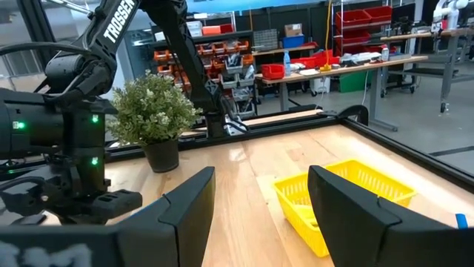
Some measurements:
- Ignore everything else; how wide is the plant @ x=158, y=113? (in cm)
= 16.0
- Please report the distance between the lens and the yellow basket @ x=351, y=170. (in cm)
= 38.1
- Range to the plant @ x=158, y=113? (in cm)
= 46.8
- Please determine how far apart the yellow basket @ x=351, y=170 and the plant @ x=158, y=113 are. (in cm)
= 36.2
